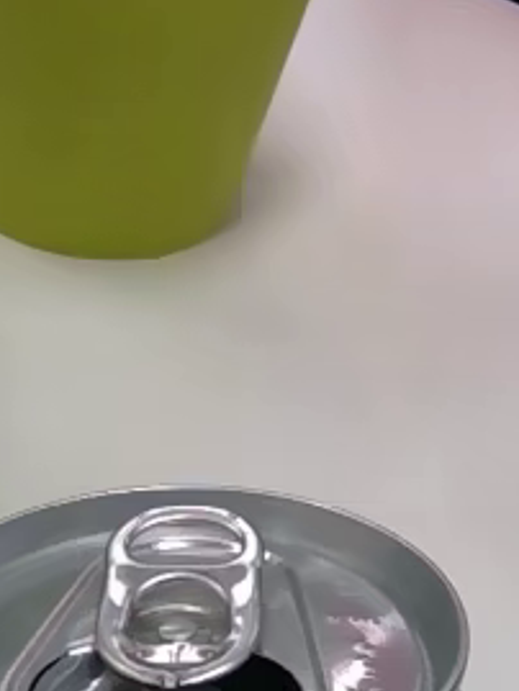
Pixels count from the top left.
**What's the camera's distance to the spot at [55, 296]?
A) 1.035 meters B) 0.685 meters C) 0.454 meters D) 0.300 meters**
C) 0.454 meters

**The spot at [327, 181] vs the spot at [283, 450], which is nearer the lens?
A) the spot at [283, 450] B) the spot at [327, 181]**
A) the spot at [283, 450]

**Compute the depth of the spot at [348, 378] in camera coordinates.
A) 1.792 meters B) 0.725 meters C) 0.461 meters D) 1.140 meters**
C) 0.461 meters

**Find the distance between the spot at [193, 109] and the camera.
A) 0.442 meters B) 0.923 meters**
A) 0.442 meters

